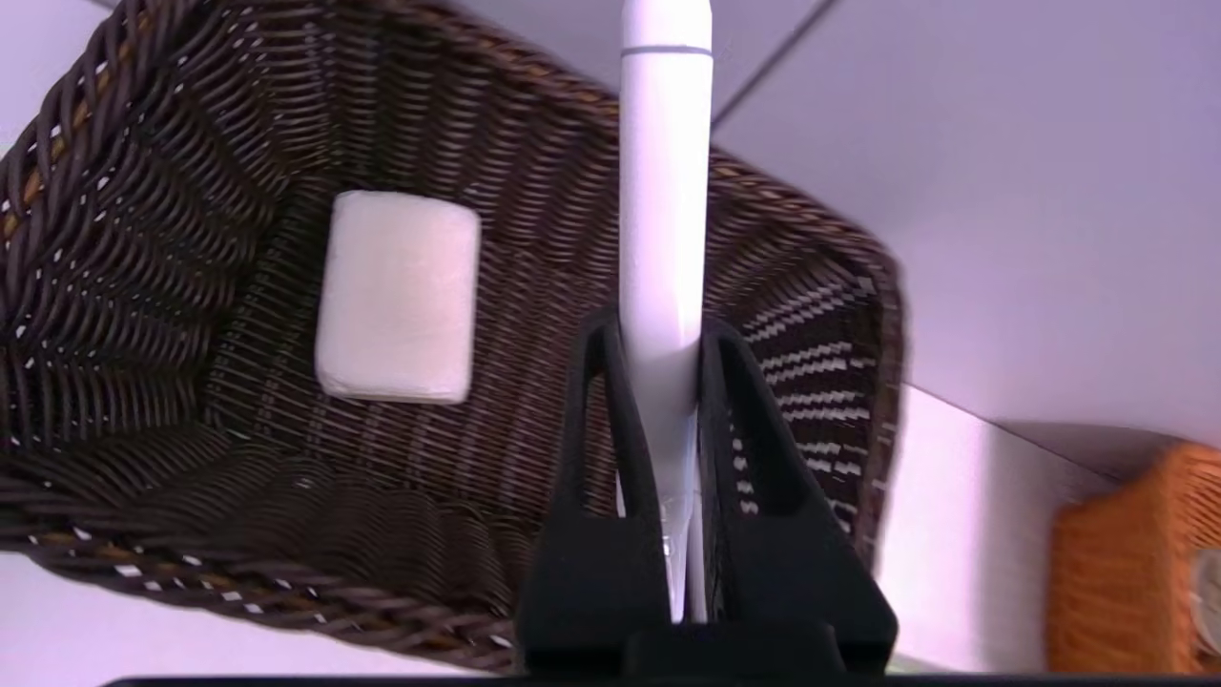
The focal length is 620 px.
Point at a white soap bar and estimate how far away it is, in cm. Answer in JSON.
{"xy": [396, 318], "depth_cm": 27.8}
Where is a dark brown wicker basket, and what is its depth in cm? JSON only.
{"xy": [252, 499], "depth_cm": 20.3}
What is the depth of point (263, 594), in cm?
16.4
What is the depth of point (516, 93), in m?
0.234
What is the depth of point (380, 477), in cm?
26.3
